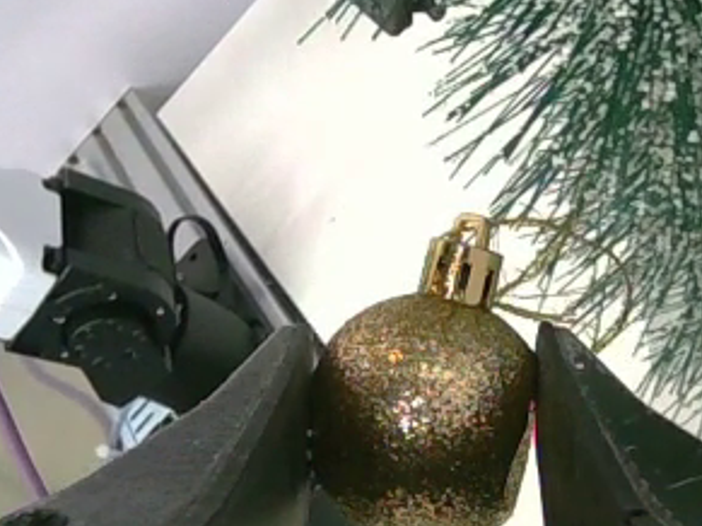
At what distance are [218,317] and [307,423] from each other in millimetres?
390

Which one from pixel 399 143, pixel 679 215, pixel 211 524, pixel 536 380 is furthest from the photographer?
pixel 399 143

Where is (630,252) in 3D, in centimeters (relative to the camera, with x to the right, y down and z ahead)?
(5.3, -0.2, 17.5)

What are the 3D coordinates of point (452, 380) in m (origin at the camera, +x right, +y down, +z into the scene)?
(0.014, 0.016, 0.132)

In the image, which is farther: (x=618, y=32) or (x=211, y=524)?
(x=618, y=32)

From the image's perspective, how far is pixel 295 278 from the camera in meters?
0.558

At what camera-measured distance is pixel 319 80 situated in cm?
62.6

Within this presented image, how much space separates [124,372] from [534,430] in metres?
0.353

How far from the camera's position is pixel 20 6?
69.8 centimetres

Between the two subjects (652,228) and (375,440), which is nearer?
(375,440)

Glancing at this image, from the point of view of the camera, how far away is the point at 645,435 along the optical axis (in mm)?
96

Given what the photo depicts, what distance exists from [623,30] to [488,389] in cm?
5.7

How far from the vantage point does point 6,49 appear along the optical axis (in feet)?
2.335

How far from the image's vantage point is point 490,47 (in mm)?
154

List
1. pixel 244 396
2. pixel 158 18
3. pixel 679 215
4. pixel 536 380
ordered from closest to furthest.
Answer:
pixel 244 396 → pixel 536 380 → pixel 679 215 → pixel 158 18

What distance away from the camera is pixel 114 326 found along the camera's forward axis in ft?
1.444

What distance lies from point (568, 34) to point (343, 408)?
66 mm

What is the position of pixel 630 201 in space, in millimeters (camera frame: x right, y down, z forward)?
(49, -11, 161)

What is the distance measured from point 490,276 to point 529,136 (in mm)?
33

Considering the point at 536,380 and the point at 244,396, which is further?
the point at 536,380

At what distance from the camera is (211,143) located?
67.2 cm

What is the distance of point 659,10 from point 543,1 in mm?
17

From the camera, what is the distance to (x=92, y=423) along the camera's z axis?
617 mm
